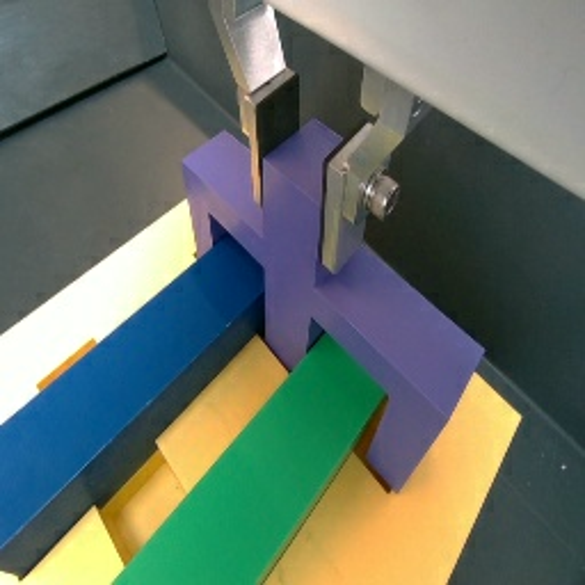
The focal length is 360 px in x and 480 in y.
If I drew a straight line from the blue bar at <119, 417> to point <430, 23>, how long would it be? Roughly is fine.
~16 centimetres.
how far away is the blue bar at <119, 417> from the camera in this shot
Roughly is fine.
~16 centimetres.
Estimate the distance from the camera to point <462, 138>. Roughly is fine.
~24 centimetres.
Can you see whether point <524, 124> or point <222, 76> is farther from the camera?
Point <222, 76>.
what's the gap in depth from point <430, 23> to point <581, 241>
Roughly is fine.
~15 centimetres.
